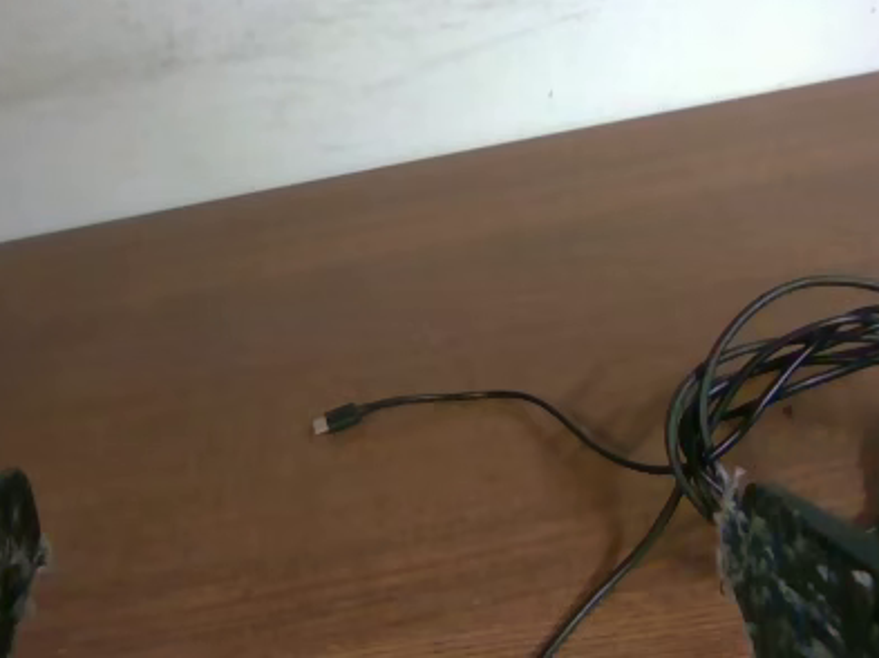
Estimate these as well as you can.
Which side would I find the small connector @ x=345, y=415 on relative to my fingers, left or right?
Left.
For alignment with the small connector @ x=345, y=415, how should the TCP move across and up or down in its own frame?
Left 0.027 m and down 0.156 m.
